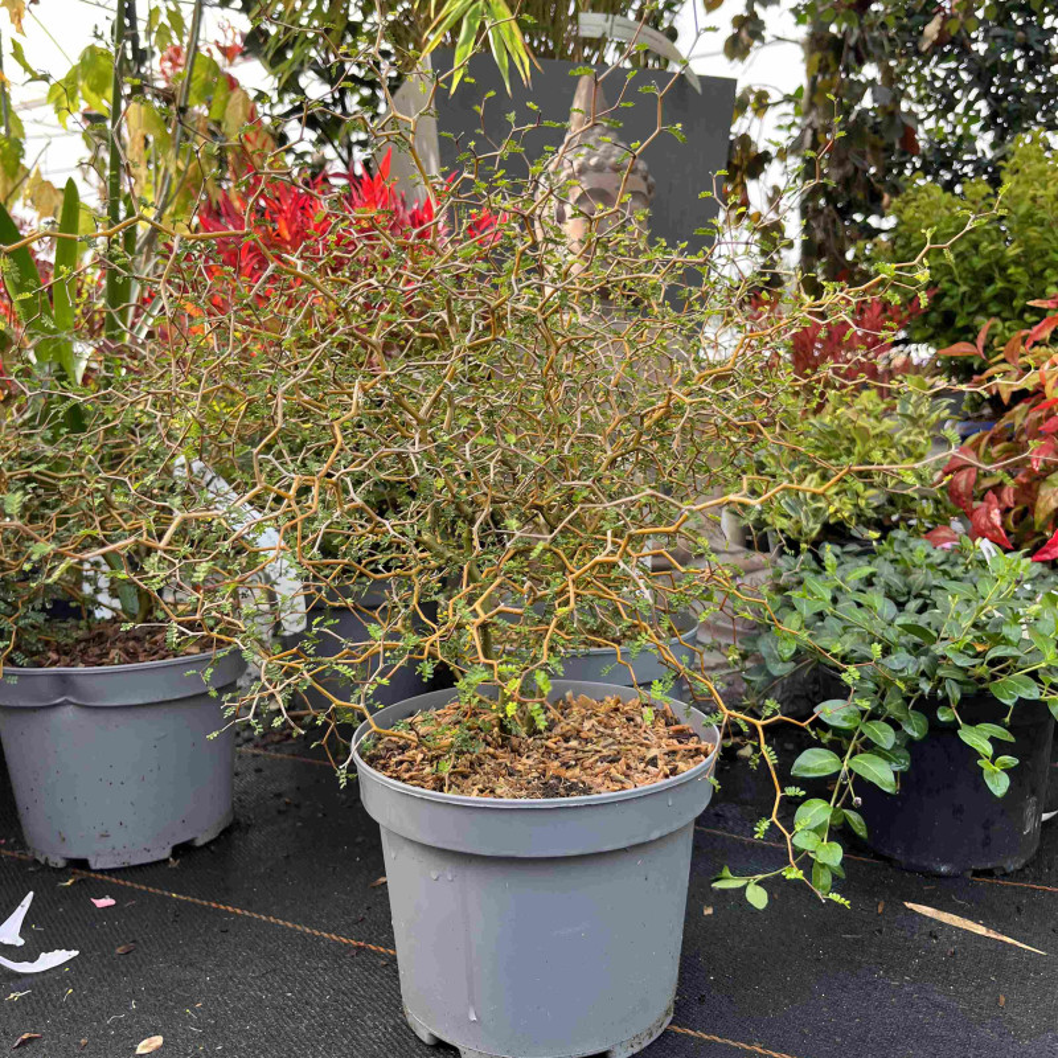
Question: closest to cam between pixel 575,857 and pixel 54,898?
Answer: pixel 575,857

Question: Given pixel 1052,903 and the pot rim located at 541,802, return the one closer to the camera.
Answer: pot rim located at 541,802

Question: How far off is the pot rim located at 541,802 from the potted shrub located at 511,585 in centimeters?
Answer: 16.0

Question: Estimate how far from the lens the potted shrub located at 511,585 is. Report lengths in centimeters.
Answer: 103.4

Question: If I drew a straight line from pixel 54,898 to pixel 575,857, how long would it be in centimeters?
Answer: 53.2

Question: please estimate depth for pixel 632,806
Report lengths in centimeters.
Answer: 97.9

